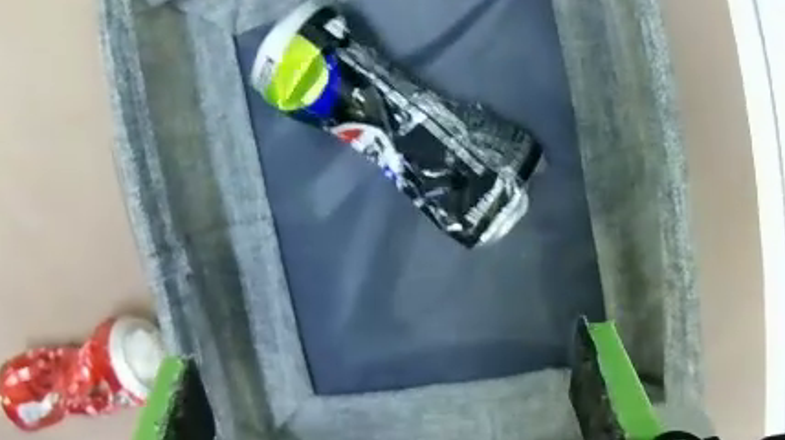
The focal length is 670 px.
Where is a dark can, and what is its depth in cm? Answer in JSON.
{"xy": [398, 127], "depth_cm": 27.8}
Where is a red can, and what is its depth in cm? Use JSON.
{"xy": [76, 380], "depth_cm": 36.0}
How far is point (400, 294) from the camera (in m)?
0.335
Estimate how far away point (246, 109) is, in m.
0.338
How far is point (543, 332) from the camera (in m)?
0.320
